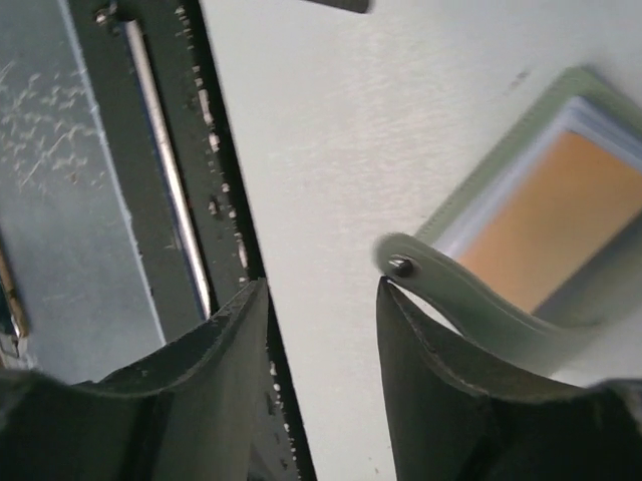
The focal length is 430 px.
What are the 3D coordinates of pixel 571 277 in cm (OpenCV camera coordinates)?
(9.9, 1.4, 16.9)

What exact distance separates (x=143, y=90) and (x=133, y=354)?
247mm

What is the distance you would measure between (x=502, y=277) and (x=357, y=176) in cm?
9.0

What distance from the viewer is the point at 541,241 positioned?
0.559 ft

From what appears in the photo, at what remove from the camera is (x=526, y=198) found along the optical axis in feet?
0.552

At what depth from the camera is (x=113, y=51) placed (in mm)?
310

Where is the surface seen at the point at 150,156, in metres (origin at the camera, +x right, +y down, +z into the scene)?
(-0.125, -0.062, 0.319)

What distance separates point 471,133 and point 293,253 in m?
0.129

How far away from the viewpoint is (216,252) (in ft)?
1.019

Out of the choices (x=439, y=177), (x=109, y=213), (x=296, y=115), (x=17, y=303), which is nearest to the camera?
(x=439, y=177)

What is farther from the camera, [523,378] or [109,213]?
[109,213]

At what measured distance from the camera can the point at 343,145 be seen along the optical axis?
0.232m

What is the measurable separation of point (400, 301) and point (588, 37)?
12.8 centimetres

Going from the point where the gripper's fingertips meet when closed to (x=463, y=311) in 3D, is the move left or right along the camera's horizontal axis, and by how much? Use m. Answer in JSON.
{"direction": "right", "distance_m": 0.044}

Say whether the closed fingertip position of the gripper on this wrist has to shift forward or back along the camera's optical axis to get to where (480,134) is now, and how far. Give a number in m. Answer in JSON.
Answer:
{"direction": "forward", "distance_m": 0.042}

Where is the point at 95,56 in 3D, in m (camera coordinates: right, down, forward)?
(-0.168, -0.138, 0.322)

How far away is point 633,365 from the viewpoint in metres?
0.181

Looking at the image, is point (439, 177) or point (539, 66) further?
point (439, 177)

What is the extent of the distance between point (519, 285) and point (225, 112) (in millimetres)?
198

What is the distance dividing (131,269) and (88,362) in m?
0.181

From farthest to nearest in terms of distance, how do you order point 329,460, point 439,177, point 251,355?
point 329,460, point 439,177, point 251,355

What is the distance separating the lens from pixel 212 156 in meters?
0.287

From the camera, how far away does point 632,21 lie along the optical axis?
0.498ft

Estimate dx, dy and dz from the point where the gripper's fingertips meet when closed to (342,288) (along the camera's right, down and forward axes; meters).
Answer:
(0.013, 0.011, 0.109)

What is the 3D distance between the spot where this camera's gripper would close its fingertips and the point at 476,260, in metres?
0.080

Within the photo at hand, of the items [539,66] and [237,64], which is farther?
[237,64]

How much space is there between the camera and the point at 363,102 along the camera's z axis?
0.219 m
